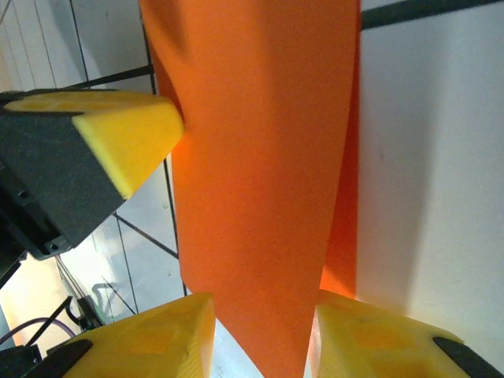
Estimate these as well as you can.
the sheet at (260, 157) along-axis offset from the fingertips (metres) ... 0.03
